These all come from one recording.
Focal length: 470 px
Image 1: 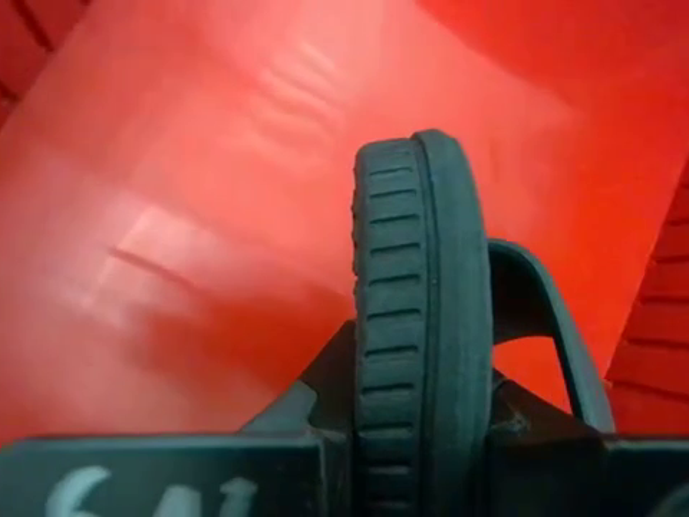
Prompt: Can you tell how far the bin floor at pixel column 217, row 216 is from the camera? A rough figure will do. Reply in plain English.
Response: The depth is 257 mm.

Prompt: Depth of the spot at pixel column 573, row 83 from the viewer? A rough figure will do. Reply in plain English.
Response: About 331 mm from the camera.

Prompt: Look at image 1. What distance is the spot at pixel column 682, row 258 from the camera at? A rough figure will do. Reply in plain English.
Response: I'd say 319 mm.

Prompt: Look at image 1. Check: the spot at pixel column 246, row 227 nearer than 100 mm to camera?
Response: nope

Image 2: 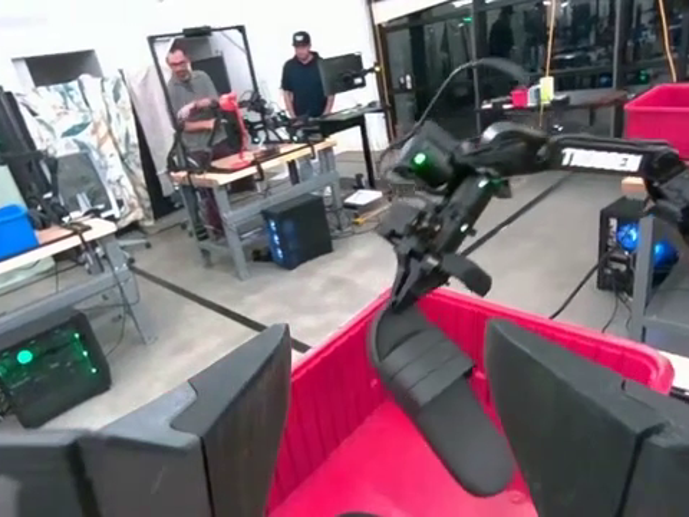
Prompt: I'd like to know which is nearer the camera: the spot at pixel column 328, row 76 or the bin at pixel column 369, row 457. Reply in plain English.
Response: The bin at pixel column 369, row 457.

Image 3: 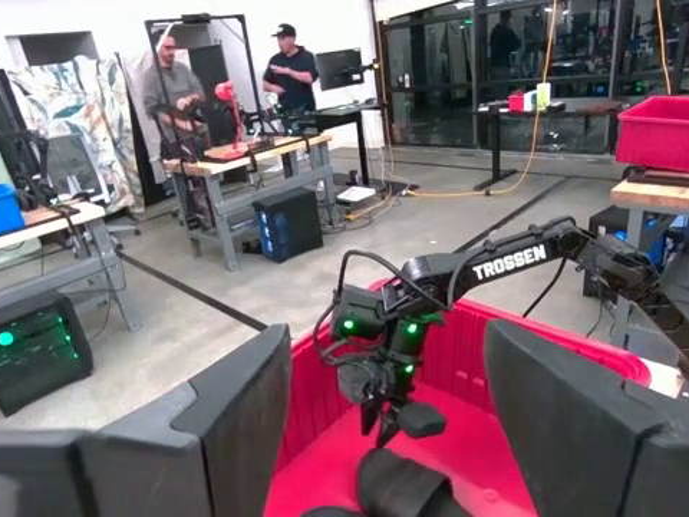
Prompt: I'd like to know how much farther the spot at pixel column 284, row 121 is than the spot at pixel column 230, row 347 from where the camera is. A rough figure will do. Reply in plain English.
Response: Roughly 1367 mm.

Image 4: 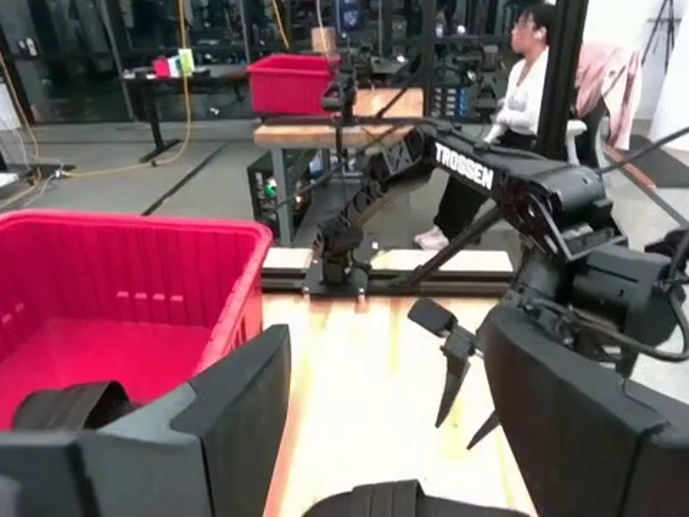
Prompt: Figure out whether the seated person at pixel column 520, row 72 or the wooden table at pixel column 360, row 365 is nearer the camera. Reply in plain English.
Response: I'd say the wooden table.

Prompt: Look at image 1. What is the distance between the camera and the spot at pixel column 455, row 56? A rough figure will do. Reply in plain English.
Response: About 307 mm from the camera.

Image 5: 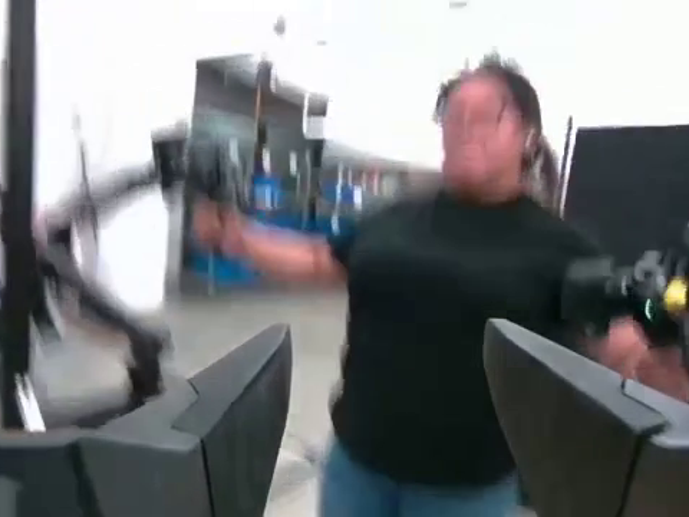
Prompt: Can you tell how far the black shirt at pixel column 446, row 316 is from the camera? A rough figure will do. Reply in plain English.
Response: Maybe 644 mm.

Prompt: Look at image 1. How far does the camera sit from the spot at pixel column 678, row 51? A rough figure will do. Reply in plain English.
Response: Maybe 358 mm.

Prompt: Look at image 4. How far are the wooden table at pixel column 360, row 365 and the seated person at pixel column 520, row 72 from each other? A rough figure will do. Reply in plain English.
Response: It's about 1876 mm.

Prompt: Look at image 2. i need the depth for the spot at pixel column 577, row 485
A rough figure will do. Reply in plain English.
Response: The spot at pixel column 577, row 485 sits about 70 mm away.

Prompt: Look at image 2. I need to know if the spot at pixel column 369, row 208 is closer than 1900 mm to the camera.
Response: nope

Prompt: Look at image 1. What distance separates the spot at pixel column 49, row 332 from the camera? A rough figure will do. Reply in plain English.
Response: I'd estimate 230 mm.

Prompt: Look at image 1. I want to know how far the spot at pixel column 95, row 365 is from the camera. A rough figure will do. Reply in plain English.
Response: 235 mm.

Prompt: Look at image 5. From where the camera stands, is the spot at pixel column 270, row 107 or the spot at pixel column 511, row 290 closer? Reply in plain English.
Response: The spot at pixel column 511, row 290, I think.

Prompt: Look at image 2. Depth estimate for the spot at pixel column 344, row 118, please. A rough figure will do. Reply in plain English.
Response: It's 4384 mm away.

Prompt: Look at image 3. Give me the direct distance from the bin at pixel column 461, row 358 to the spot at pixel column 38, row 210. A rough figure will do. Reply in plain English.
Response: roughly 2863 mm

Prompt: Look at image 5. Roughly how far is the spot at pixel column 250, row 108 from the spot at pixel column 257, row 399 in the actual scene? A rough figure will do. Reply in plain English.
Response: Estimated: 4233 mm.

